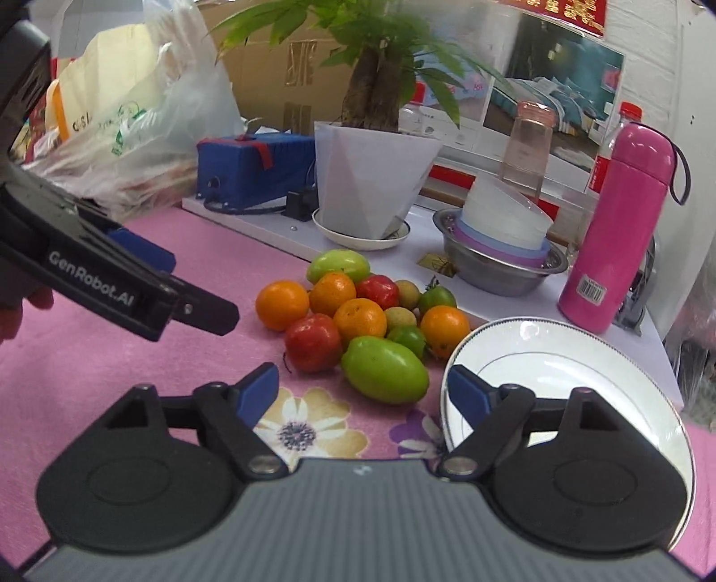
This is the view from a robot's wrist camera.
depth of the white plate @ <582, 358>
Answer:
The camera sees the white plate @ <582, 358> at a depth of 22.7 cm.
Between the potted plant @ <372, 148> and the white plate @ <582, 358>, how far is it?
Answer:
The distance of the white plate @ <582, 358> from the potted plant @ <372, 148> is about 24.9 cm.
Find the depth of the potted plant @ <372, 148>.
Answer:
From where the picture was taken, the potted plant @ <372, 148> is about 26.1 cm away.
